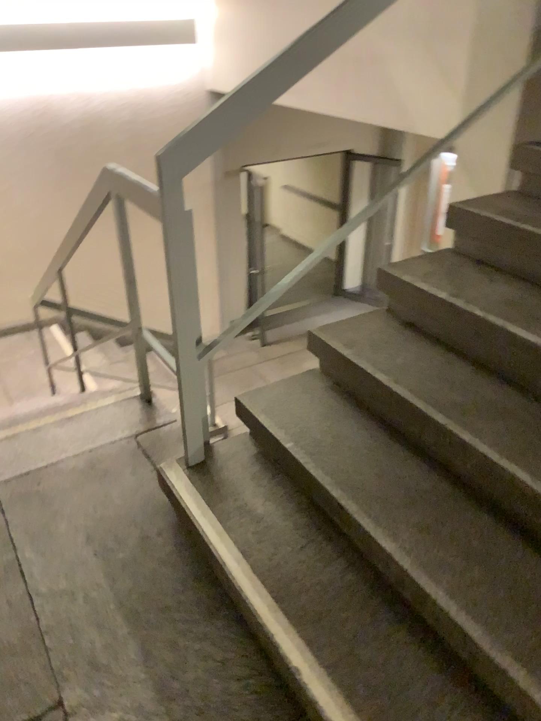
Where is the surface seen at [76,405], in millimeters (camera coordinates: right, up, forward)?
(-787, -215, 2420)

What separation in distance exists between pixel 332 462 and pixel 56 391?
1869 mm

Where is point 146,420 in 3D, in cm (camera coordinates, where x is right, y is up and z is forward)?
(-49, -27, 236)

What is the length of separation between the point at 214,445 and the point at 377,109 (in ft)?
10.2

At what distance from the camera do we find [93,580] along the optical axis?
1.67m

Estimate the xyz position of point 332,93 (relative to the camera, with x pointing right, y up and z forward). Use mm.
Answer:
(469, 1931, 4418)

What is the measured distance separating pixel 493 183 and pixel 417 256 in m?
1.49

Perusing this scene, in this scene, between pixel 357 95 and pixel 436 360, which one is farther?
pixel 357 95

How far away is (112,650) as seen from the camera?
1491mm

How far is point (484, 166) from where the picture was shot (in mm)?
3230

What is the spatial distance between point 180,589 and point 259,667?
0.32 meters

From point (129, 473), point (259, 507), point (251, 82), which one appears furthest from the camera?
point (129, 473)

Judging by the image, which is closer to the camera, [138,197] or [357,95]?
[138,197]

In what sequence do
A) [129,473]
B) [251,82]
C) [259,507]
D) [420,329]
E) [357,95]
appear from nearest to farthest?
[251,82], [259,507], [420,329], [129,473], [357,95]

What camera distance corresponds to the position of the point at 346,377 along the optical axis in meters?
1.88

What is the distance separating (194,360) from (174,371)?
0.30ft

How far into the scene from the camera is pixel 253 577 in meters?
1.48

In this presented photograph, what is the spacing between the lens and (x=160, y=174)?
149 centimetres

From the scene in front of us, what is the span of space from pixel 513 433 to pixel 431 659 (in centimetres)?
55

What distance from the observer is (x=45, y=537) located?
71.3 inches

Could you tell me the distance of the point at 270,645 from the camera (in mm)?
1378

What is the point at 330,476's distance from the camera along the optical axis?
1579 millimetres

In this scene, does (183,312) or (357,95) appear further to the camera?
(357,95)
